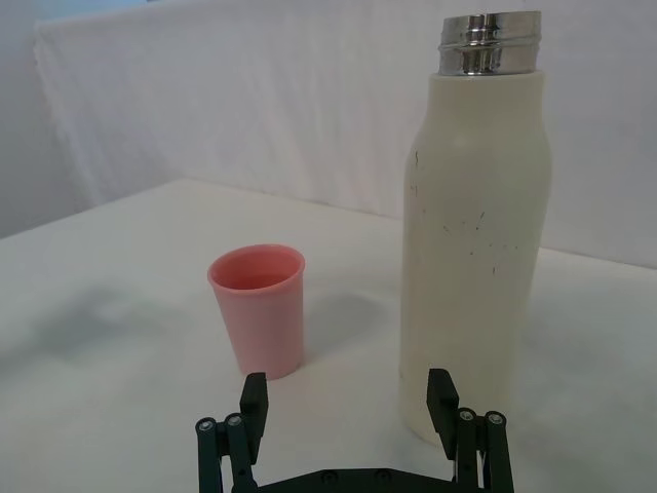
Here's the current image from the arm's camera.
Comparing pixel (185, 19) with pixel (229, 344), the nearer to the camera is pixel (229, 344).
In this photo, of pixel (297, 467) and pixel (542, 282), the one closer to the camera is pixel (297, 467).
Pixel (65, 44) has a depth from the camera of 32 inches.
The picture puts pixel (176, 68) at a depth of 26 inches.
